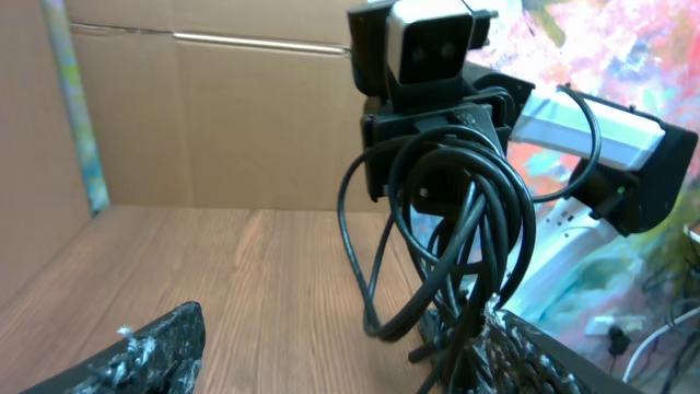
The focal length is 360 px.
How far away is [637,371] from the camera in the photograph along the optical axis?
136.9 cm

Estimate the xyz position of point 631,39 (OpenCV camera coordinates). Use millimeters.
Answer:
(725, -407, 909)

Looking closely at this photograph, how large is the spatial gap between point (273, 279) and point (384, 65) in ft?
1.92

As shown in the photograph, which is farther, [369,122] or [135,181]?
[135,181]

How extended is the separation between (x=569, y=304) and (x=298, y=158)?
1.21 m

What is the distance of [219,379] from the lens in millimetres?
543

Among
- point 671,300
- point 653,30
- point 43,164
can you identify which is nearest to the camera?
point 43,164

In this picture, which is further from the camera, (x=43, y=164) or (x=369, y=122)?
(x=43, y=164)

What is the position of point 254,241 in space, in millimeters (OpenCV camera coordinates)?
(-236, 107, 866)

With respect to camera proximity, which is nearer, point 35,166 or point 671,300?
point 35,166

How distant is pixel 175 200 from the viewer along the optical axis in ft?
3.15

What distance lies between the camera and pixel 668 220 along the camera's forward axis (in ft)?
4.01

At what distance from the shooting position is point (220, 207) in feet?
3.22

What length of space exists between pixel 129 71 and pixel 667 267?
6.108 feet

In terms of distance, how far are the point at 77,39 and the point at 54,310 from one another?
565 mm

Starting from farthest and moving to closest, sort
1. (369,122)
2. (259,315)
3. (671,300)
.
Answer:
(671,300), (259,315), (369,122)

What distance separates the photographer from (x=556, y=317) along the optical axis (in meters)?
1.41

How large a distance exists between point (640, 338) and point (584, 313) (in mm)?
281

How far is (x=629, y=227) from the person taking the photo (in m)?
0.42

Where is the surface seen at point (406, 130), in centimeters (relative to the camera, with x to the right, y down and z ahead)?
(3.5, -4.2, 22.6)

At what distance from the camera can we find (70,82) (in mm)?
788

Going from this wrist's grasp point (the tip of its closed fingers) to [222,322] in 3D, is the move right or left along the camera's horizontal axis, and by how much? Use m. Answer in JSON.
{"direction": "left", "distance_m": 0.232}

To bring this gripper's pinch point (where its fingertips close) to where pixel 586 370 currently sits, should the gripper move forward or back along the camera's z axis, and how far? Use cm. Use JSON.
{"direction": "back", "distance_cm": 3.3}

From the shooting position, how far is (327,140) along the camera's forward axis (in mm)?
927

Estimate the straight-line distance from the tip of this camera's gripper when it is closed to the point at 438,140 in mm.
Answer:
136

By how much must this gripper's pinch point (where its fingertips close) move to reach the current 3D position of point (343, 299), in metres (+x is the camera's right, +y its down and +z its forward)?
(-0.014, 0.173, 0.627)

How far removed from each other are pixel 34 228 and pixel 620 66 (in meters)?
1.42
